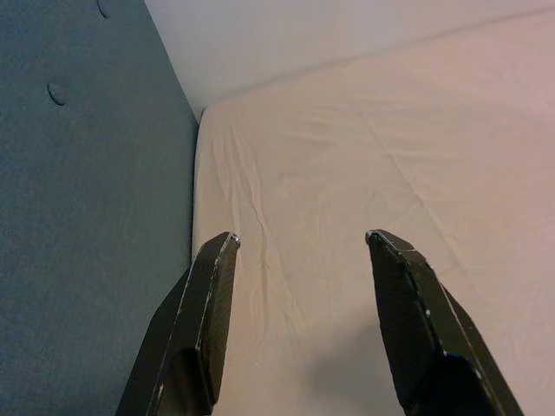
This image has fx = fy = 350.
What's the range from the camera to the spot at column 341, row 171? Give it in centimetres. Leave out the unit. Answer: 60.6
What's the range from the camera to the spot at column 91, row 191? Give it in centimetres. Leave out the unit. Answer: 35.0
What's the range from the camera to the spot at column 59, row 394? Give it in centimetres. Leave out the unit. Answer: 26.2
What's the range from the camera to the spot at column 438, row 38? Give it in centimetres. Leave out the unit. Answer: 83.3
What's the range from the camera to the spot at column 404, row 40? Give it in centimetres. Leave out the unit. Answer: 83.5
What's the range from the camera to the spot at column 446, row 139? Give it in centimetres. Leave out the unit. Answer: 59.5
